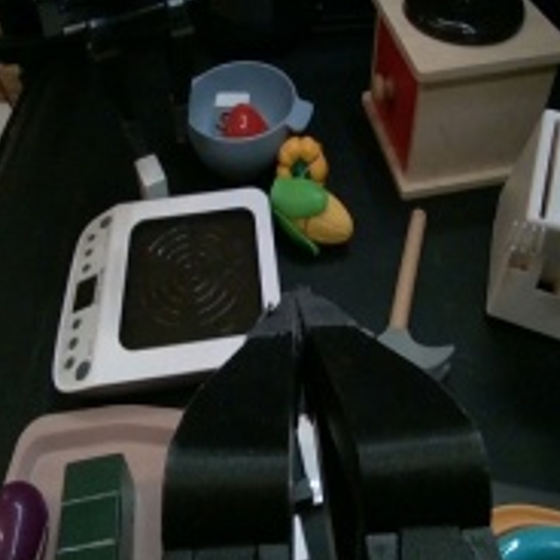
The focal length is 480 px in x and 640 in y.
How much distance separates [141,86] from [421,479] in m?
0.64

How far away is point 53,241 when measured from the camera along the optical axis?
0.48 metres

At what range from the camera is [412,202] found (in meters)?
0.51

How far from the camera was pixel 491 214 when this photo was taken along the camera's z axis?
1.622 feet

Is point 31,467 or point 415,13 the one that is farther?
point 415,13

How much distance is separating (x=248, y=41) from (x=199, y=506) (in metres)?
0.66

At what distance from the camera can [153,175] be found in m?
0.46

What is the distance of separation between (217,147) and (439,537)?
1.431 ft

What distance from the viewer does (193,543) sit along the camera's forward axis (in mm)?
73

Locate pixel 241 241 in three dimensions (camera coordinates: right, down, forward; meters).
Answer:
(-0.034, -0.025, 0.422)

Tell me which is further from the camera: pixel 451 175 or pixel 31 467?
pixel 451 175

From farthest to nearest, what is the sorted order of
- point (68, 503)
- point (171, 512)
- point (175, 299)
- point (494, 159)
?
point (494, 159)
point (175, 299)
point (68, 503)
point (171, 512)

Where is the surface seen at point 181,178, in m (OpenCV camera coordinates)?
(-0.110, -0.085, 0.530)

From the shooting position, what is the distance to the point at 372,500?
0.241 feet

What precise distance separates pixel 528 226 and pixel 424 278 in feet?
0.39

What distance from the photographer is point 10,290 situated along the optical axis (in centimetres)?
44.4

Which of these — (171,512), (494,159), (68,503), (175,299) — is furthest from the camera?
(494,159)

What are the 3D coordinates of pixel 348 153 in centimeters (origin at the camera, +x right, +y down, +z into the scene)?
(8.0, -11.0, 55.4)

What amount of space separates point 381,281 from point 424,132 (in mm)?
121

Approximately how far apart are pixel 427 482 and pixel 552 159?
0.34 meters

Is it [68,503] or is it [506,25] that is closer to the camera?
[68,503]

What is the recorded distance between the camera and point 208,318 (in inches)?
14.93

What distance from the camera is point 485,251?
18.34 inches
